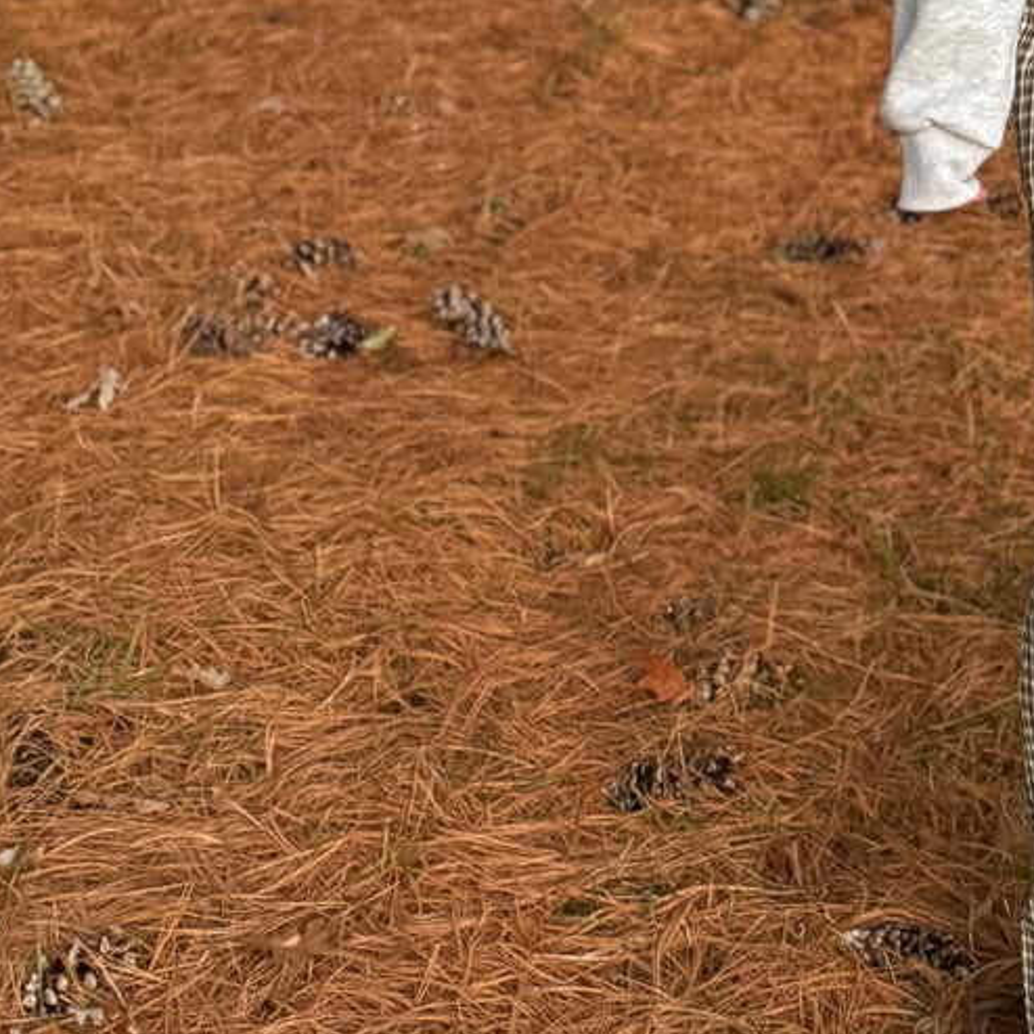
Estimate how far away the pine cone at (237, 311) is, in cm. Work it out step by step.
Opposite edges: (180, 323), (294, 323)
Physical size ≈ 15.8 cm
Size in pixels = 294 − 180 = 114 px
Focal length ≈ 2570 px
Depth = focal length × physical size ÷ size in pixels = 2570 × 15.8 ÷ 114 = 356.2 cm
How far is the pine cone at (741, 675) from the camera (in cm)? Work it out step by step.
Opposite edges: (691, 676), (790, 676)
Physical size ≈ 11.4 cm
Size in pixels = 790 − 691 = 99 px
Depth = focal length × physical size ÷ size in pixels = 2570 × 11.4 ÷ 99 = 295.9 cm
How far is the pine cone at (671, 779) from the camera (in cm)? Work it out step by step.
Opposite edges: (606, 788), (738, 762)
Physical size ≈ 14.4 cm
Size in pixels = √((738 − 606)² + (788 − 762)²) = 135 px
Depth = focal length × physical size ÷ size in pixels = 2570 × 14.4 ÷ 135 = 274.1 cm
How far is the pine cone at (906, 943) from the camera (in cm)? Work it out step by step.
Opposite edges: (839, 945), (967, 951)
Physical size ≈ 12.5 cm
Size in pixels = √((967 − 839)² + (951 − 945)²) = 128 px
Depth = focal length × physical size ÷ size in pixels = 2570 × 12.5 ÷ 128 = 251.0 cm
